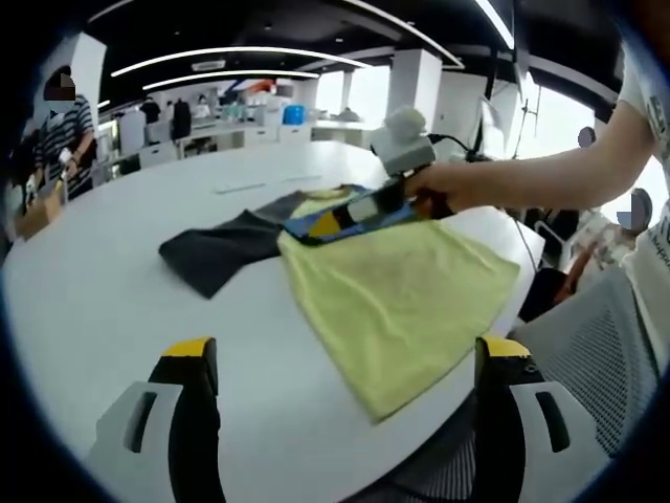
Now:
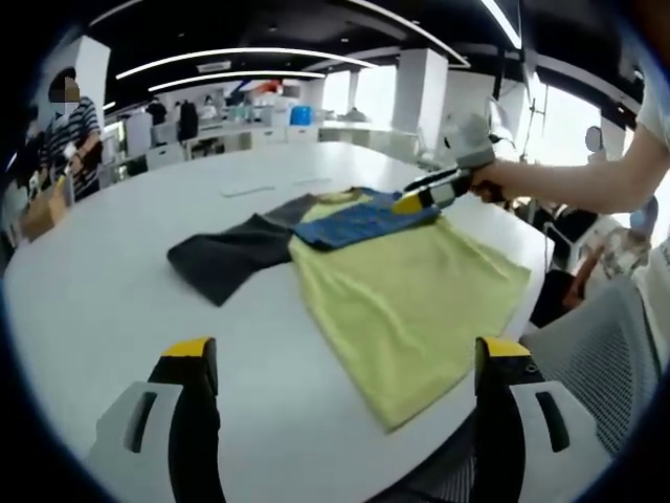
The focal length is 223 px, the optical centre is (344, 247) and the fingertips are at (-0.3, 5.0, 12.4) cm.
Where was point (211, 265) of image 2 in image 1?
[202, 259]
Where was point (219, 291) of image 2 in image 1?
[209, 284]
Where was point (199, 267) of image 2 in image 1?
[190, 261]
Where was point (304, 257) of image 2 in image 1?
[293, 251]
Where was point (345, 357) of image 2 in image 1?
[332, 347]
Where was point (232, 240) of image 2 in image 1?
[224, 235]
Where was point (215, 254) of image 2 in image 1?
[206, 248]
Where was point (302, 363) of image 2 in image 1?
[290, 354]
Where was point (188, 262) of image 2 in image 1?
[180, 256]
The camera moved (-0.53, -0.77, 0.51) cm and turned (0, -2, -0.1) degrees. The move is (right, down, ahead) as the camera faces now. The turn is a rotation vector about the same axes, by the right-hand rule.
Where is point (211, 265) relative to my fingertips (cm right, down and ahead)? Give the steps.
Same point in image 1: (202, 259)
Lens distortion: too large to triangulate
Estimated depth ≈ 26.1 cm
Right of the camera ≈ -17.9 cm
Down from the camera ≈ 2.5 cm
From the fingertips = (right, down, depth) - fingertips = (-17.9, 2.5, 26.1) - (-0.3, 5.0, 12.4) = (-17.6, -2.5, 13.7) cm
Between the fingers? no
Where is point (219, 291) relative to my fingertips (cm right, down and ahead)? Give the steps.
Same point in image 1: (209, 284)
Lens distortion: too large to triangulate
Estimated depth ≈ 23.5 cm
Right of the camera ≈ -15.2 cm
Down from the camera ≈ 5.3 cm
From the fingertips = (right, down, depth) - fingertips = (-15.2, 5.3, 23.5) - (-0.3, 5.0, 12.4) = (-14.9, 0.3, 11.1) cm
Between the fingers? no
